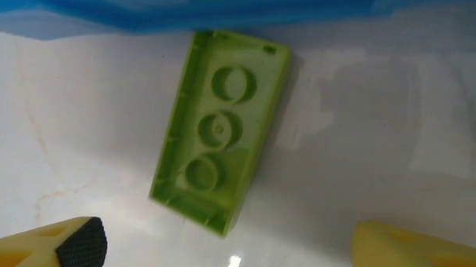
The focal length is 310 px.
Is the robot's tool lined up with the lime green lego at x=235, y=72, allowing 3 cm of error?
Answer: No.
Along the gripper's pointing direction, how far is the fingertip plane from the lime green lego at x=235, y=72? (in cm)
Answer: Looks like 3.0 cm.
